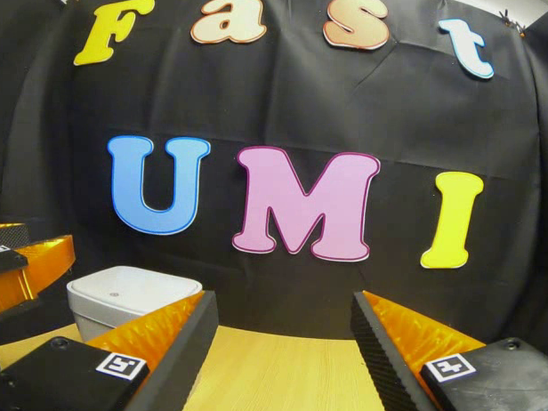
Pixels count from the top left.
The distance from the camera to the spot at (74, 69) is 61.4 cm.
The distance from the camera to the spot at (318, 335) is 69.2 cm.
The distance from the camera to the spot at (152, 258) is 69.4 cm.
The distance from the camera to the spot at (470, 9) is 63.5 cm.
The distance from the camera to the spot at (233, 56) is 65.0 cm.
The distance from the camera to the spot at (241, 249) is 65.8 cm.
